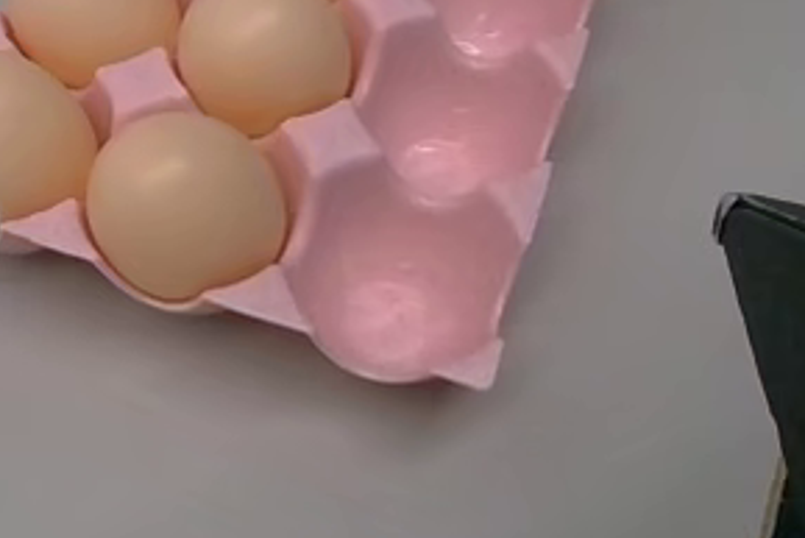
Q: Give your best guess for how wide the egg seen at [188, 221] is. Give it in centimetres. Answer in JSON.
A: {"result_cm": 3.9}
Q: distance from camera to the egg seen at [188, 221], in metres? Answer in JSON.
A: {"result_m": 0.210}
